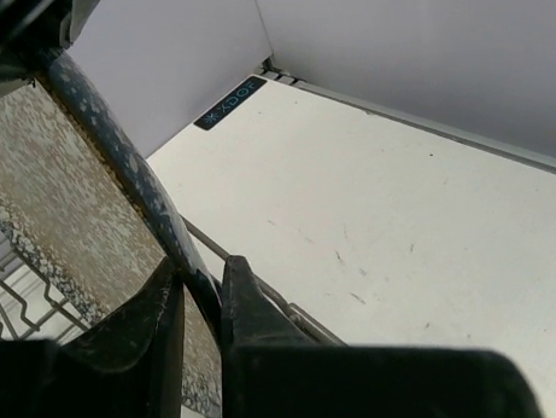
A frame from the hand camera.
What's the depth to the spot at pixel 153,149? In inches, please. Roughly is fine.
Around 24 in.
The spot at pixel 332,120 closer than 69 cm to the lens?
Yes
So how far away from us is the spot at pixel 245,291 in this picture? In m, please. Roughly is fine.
I'd estimate 0.10 m.
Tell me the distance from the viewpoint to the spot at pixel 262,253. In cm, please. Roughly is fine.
The depth is 43 cm.
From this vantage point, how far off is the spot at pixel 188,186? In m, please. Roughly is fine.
About 0.52 m.
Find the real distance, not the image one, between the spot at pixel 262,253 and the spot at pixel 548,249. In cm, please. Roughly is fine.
approx 22 cm
